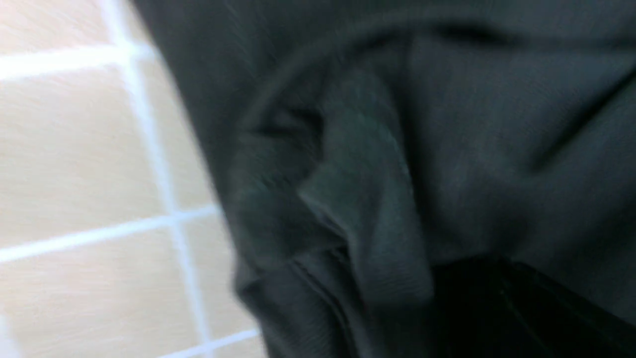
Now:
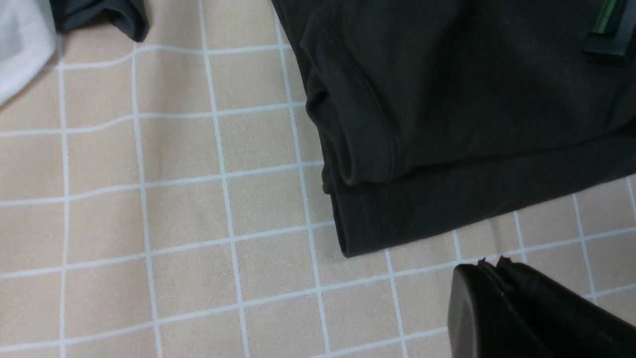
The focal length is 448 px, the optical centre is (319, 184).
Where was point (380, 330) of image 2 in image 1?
out of view
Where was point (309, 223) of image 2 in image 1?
out of view
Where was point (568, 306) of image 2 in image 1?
on the gripper
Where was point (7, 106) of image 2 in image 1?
out of view
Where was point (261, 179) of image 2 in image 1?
out of view
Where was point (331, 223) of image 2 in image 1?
out of view
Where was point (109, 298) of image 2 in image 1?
out of view
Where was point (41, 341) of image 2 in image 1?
out of view
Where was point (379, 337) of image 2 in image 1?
out of view
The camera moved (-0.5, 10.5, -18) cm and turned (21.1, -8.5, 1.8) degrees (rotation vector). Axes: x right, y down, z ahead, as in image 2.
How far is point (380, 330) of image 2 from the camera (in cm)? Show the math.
Same point in image 1: out of view, so can't triangulate
Depth ≈ 28.2 cm
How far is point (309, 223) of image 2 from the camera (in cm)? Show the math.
Same point in image 1: out of view, so can't triangulate
Depth ≈ 28.3 cm
